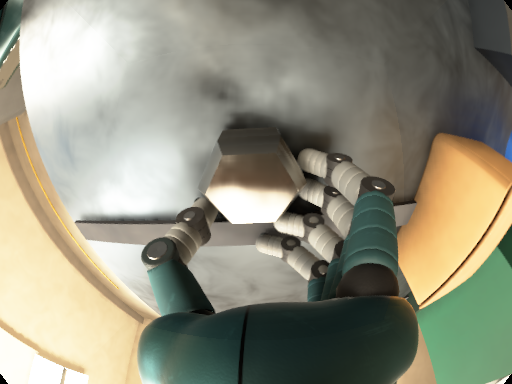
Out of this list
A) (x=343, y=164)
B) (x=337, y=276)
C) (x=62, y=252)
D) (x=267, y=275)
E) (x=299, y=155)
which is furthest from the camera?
(x=62, y=252)

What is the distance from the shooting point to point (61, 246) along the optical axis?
148.7 cm

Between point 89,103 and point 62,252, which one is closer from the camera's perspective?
point 89,103

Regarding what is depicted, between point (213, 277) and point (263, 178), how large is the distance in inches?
6.76

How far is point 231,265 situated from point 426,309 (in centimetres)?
53.0

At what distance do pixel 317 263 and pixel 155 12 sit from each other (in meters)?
0.203

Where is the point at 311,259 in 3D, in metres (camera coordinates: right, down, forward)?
(0.039, 0.048, 0.125)

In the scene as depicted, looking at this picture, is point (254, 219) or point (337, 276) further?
point (254, 219)

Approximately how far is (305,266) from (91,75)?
217 millimetres

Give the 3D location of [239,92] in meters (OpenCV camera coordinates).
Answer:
(-0.010, -0.061, 0.105)

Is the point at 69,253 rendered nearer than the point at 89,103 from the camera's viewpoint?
No

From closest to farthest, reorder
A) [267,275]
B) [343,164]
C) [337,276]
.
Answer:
[337,276]
[343,164]
[267,275]

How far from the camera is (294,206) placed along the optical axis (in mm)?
155

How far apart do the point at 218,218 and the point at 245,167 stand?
2.72 inches

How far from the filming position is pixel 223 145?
99 mm

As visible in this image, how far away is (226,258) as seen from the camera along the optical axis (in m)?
0.194

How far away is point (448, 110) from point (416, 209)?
107 millimetres

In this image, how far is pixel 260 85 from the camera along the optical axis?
0.103 m

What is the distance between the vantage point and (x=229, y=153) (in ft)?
0.320

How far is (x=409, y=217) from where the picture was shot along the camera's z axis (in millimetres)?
156

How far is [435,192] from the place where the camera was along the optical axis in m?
0.118

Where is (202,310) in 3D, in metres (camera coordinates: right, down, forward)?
(-0.023, 0.051, 0.068)

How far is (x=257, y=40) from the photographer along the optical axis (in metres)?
0.086
